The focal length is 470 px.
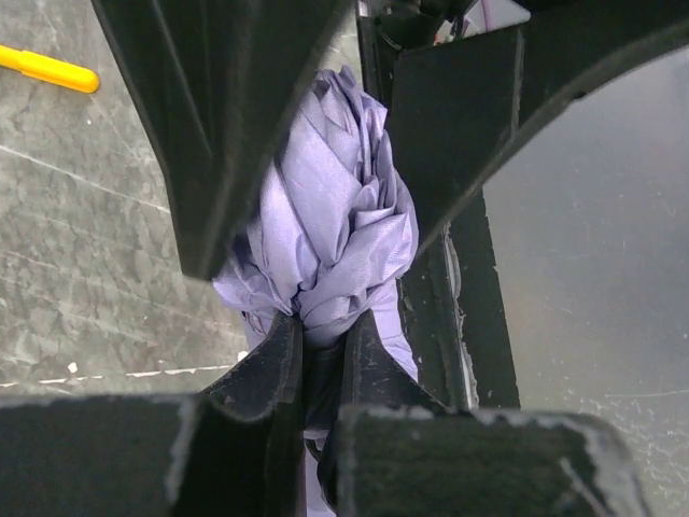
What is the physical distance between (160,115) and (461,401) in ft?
1.256

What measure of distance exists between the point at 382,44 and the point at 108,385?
412 millimetres

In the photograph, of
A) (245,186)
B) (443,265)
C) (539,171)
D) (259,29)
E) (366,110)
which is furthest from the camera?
(539,171)

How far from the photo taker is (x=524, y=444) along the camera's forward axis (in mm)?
32

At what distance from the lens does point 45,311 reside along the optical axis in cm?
35.2

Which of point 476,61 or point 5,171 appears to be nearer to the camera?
point 476,61

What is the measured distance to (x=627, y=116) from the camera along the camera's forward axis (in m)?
0.579

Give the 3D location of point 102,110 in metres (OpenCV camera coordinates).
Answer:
(-0.207, -0.127, 0.401)

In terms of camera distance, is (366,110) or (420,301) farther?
(420,301)

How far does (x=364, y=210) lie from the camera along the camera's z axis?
121 millimetres

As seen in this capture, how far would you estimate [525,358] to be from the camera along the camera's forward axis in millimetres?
452

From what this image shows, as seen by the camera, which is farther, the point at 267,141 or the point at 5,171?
the point at 5,171

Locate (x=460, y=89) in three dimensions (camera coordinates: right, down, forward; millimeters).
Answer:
(39, -56, 154)

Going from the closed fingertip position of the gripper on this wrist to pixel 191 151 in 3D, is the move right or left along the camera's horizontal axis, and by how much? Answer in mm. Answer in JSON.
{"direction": "left", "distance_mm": 32}

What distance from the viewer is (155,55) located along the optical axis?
10.6 centimetres

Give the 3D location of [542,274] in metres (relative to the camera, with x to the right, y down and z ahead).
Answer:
(0.208, 0.016, 0.483)

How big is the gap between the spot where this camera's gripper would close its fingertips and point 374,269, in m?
0.037

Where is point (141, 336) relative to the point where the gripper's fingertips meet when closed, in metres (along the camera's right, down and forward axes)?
(-0.156, 0.043, 0.217)

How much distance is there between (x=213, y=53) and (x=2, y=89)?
0.396 m

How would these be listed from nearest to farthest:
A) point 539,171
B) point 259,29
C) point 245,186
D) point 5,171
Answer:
point 259,29
point 245,186
point 5,171
point 539,171

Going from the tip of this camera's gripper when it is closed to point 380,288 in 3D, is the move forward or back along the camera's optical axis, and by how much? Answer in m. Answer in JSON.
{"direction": "back", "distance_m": 0.024}

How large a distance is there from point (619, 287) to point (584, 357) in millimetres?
99

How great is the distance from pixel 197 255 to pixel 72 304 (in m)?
0.300

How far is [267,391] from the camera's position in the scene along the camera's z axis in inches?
3.16

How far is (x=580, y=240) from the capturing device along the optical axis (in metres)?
0.509

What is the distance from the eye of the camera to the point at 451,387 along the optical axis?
1.392 ft
